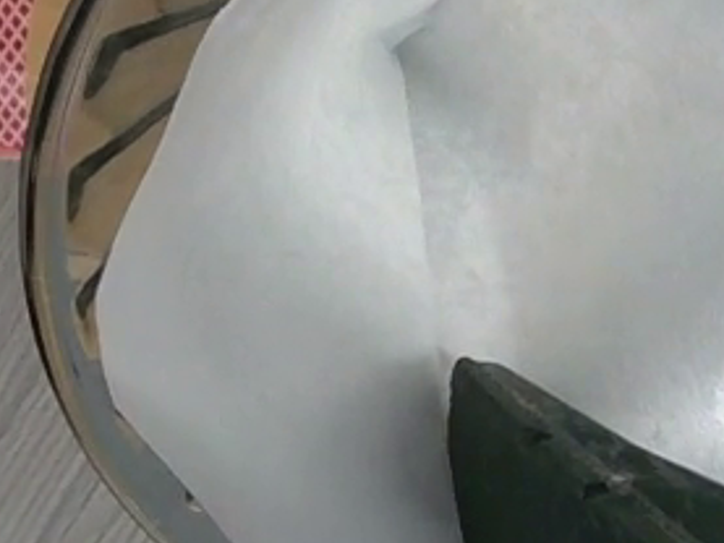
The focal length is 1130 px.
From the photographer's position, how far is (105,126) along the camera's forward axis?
113 millimetres

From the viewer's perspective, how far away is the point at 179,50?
0.381 ft

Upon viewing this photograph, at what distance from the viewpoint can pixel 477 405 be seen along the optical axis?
5.31 inches

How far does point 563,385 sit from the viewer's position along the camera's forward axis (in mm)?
136

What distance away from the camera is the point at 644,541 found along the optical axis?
0.308 ft

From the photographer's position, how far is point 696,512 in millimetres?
99

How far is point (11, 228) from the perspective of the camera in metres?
0.282
